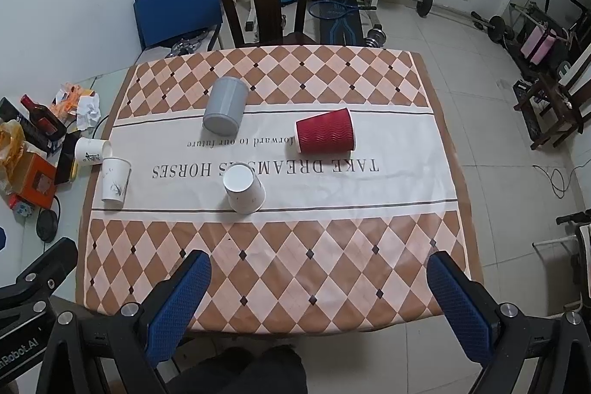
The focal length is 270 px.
Input: Does a 8 in opening suffice to grasp the red paper cup seen at column 325, row 136 across its width?
(a) No (b) Yes
Output: (b)
Input: Now find how far the grey mug seen at column 225, row 105 is from the white paper cup seen at column 244, row 188.
(a) 7.4 in (b) 5.1 in
Output: (a)
